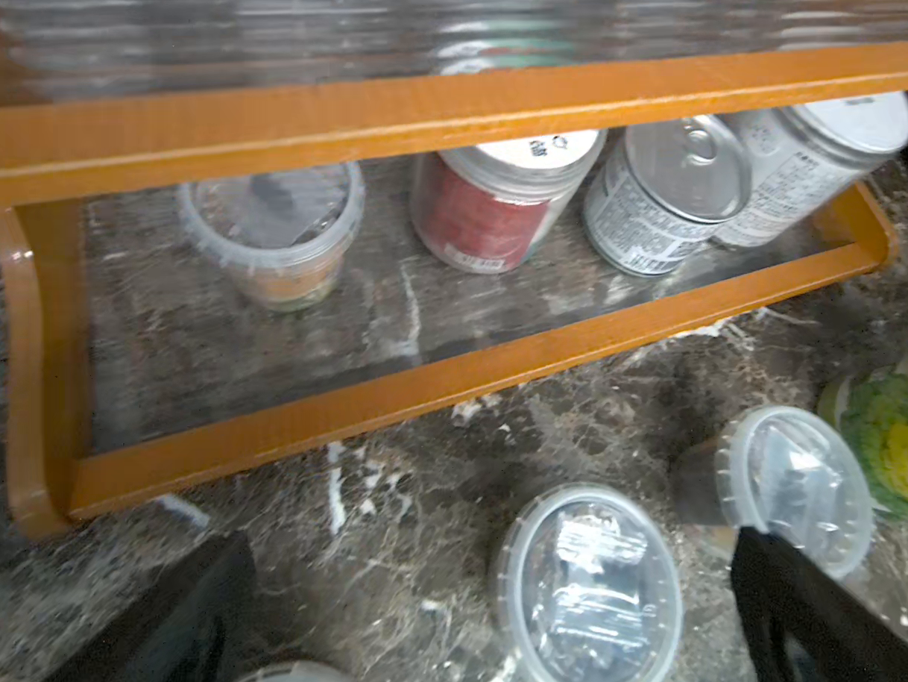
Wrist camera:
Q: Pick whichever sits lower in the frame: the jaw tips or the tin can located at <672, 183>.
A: The jaw tips.
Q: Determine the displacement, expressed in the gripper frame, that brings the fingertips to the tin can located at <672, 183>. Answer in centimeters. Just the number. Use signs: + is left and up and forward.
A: (-9.4, 0.8, 19.3)
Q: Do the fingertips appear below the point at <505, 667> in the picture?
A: Nope.
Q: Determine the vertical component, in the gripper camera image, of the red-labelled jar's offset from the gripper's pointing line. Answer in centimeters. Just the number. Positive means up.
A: 1.8
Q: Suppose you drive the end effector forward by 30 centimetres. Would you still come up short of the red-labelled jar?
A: Nope.
